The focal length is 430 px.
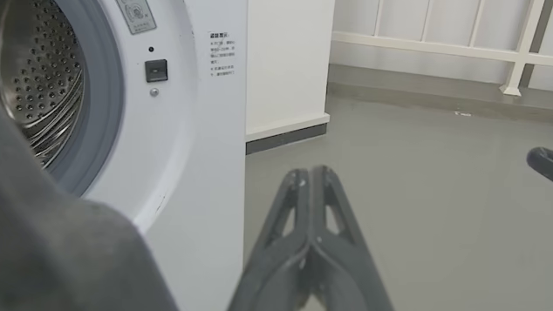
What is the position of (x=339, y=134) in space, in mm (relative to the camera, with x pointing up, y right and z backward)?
(71, 214, -1451)

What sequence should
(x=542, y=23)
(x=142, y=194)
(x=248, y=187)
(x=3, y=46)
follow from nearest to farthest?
(x=142, y=194) < (x=3, y=46) < (x=248, y=187) < (x=542, y=23)

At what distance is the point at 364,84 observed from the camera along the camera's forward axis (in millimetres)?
1780

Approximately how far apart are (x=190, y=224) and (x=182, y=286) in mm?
92

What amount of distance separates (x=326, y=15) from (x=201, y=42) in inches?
34.61

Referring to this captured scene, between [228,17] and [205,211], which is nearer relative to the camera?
[228,17]

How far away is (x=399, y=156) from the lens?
1331mm

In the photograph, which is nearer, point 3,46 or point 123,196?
point 123,196

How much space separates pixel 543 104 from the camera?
5.415ft

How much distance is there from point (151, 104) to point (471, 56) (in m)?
1.649

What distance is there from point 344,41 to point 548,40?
833 mm

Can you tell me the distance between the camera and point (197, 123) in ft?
1.565

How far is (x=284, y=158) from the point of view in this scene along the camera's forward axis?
4.207 ft

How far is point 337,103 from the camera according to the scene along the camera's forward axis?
1.705 m

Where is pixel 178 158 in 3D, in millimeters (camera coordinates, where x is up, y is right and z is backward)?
(-4, -109, -492)

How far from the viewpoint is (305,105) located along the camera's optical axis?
1345 mm

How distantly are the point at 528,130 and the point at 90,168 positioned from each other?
1612 millimetres

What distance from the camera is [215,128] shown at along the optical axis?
1.614ft

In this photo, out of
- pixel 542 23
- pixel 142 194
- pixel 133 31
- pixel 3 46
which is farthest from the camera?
pixel 542 23

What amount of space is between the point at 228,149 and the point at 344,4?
4.877 feet

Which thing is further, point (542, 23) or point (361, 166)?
point (542, 23)

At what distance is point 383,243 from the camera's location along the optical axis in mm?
961

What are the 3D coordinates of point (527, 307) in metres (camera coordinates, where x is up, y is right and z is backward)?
(-0.299, 0.487, -0.791)
